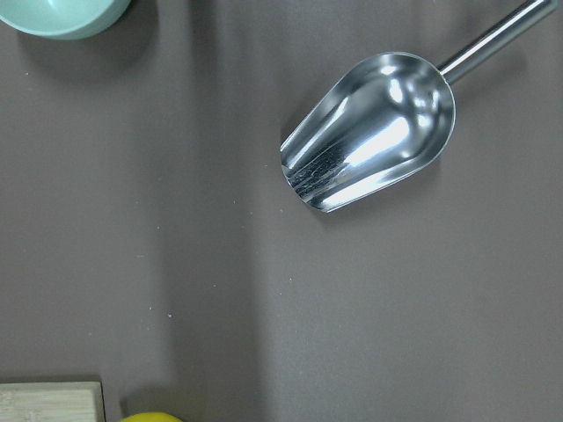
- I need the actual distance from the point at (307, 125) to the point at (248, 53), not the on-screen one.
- ~9.1 cm
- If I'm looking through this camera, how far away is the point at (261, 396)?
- 38.0 cm, roughly.
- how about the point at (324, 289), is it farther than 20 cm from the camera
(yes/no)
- Yes
